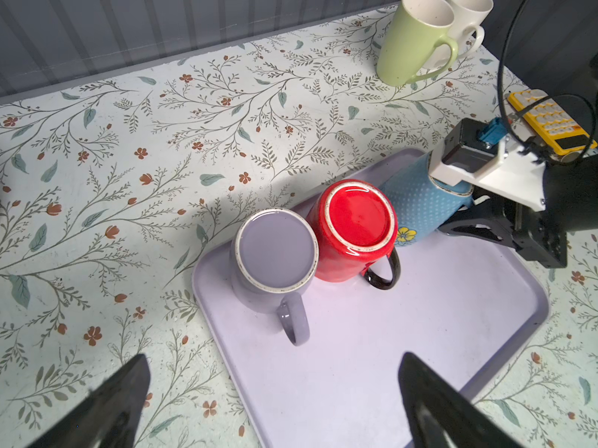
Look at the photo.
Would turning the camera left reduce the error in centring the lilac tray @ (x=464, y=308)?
no
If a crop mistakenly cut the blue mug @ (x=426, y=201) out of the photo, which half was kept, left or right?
left
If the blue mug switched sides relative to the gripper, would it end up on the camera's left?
yes
